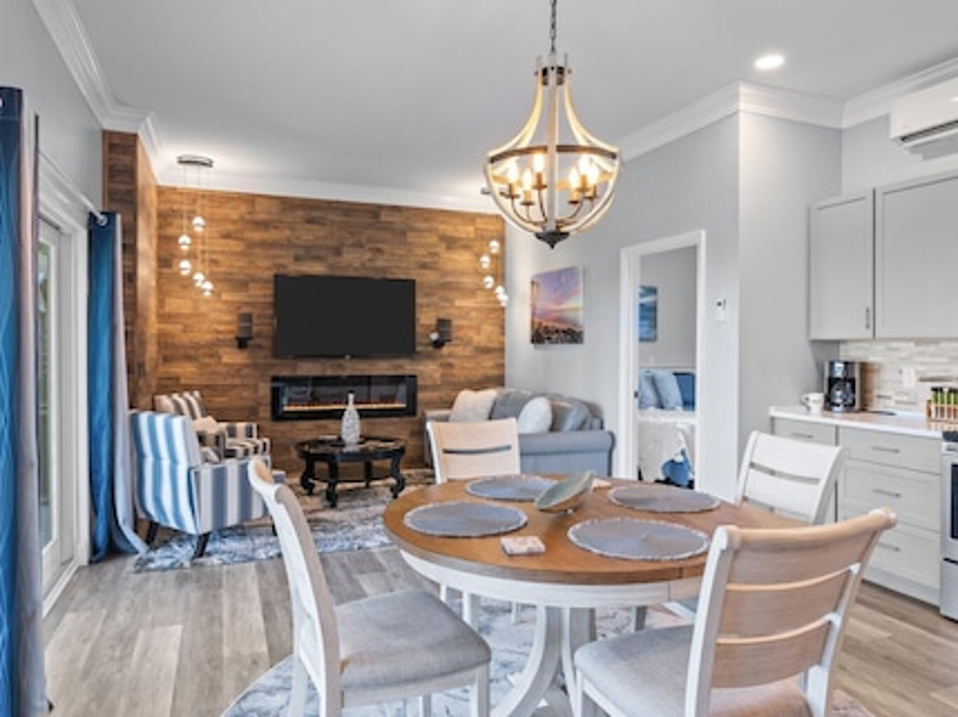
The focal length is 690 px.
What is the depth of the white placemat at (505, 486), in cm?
244.0
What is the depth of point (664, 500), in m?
2.277
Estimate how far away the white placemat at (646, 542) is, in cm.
179.9
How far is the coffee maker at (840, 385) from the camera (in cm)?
420.7
